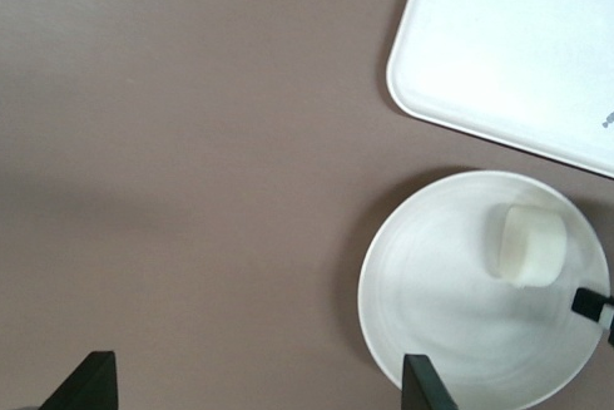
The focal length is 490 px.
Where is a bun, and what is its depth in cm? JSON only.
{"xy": [531, 243], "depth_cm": 37.9}
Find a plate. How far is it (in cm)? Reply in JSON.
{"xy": [449, 295], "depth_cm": 42.4}
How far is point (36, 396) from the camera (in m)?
0.427
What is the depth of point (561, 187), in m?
0.411
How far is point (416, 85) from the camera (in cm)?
38.2
